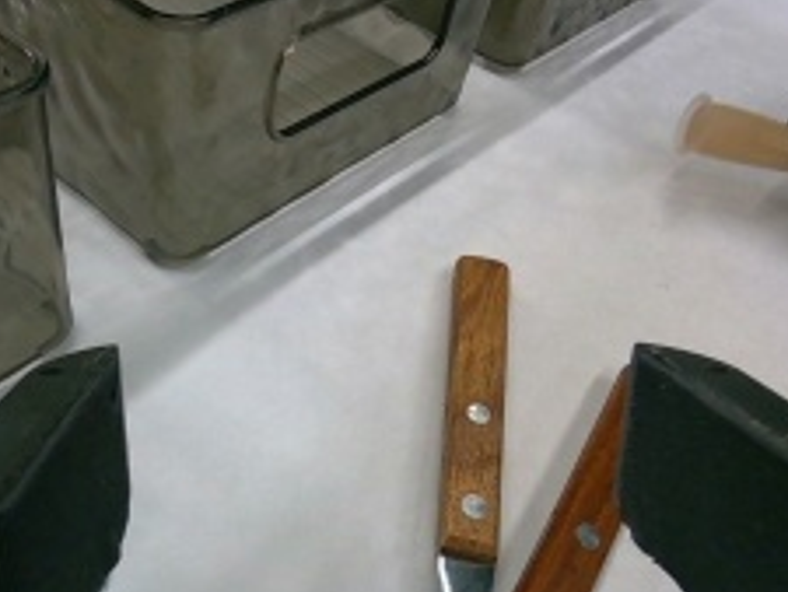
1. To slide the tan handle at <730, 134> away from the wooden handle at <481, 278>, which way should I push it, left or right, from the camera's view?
right
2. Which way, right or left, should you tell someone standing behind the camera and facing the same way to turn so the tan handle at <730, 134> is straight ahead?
right
